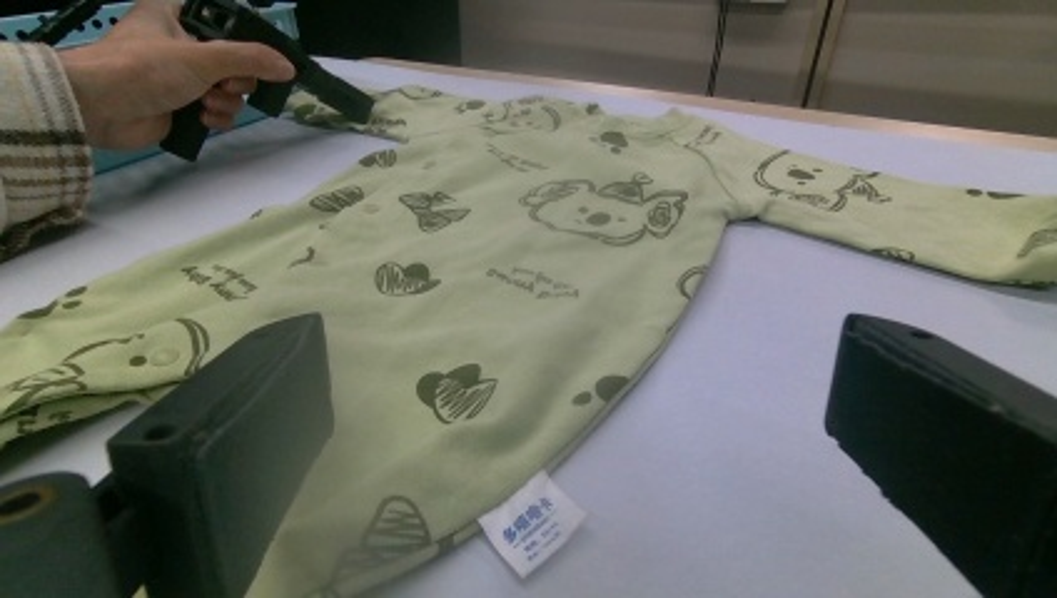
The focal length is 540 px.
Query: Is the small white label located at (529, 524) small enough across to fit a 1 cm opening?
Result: Nope.
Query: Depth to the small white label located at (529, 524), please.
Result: Around 15.3 cm.
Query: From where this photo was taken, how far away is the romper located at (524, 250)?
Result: Around 27.2 cm.
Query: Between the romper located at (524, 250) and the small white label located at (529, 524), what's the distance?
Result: Around 14.8 cm.
